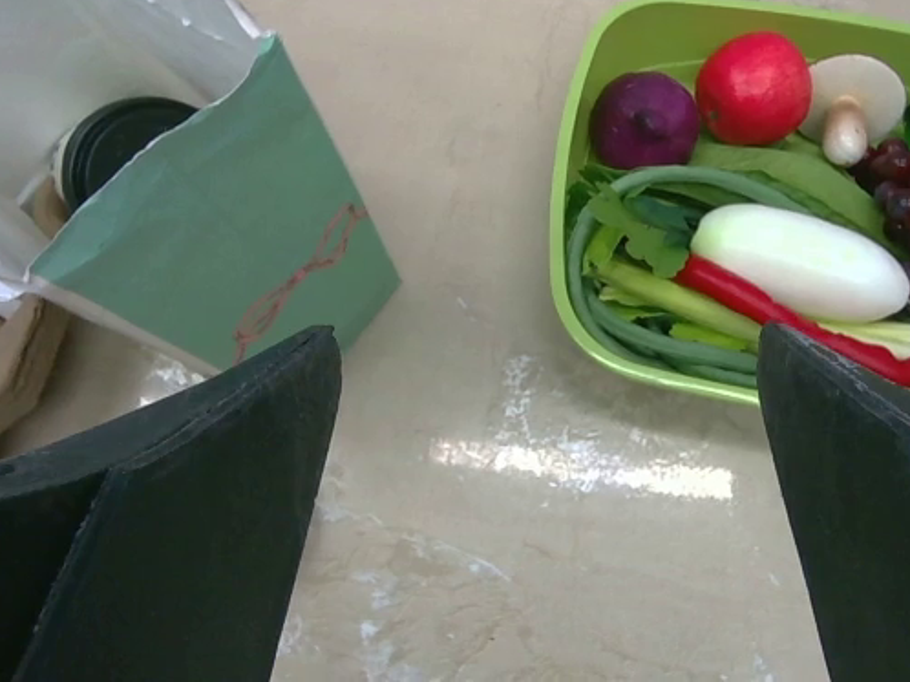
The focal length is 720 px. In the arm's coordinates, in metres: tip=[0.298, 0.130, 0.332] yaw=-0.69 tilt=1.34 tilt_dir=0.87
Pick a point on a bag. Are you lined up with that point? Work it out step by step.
Bag: pixel (232, 238)
Where the gripper would land if lowered straight down: (529, 517)
Offset right in the image ~ -0.120 m
Offset up in the image ~ 0.080 m
Image right, in the arm's axes = (cos(yaw), sin(yaw)) = (cos(-0.69), sin(-0.69)) = (0.771, -0.637)
Image up, in the arm's axes = (-sin(yaw), cos(yaw)) = (0.637, 0.771)
Move = offset right * image right + offset up * image up = -0.120 * (0.771, -0.637) + 0.080 * (0.637, 0.771) = (-0.042, 0.138) m
Goal = tip + move = (0.298, 0.130) + (-0.042, 0.138) = (0.256, 0.268) m
Length of the move = sqrt((-0.042)**2 + 0.138**2) = 0.144 m
Lined up (within 0.02 m)? 0.144 >= 0.02, so no
